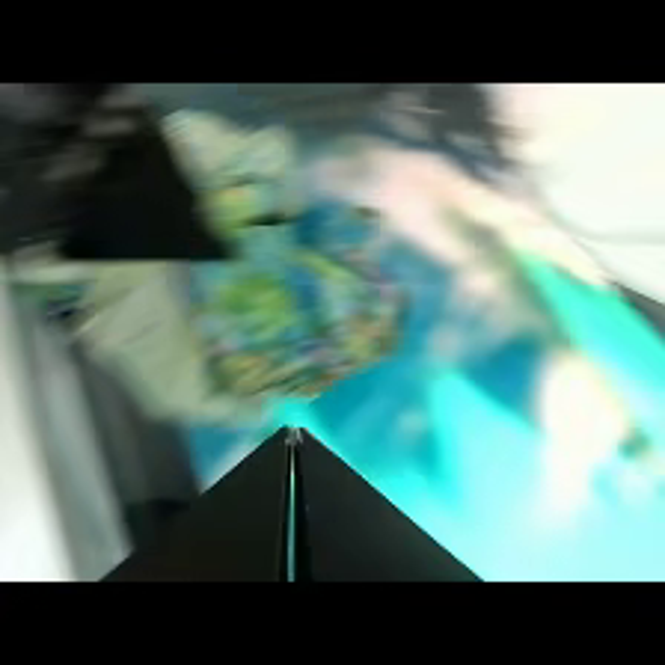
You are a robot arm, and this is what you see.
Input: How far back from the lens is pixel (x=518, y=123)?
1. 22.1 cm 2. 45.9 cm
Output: 2.
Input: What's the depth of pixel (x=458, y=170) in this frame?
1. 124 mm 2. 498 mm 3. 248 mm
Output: 2.
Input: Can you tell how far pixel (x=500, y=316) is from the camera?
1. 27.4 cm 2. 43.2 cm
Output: 2.
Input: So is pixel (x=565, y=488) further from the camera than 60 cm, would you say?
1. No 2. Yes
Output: 1.
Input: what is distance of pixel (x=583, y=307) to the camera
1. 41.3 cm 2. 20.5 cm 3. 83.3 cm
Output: 1.
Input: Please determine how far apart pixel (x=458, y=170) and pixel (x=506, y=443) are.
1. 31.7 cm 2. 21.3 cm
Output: 2.
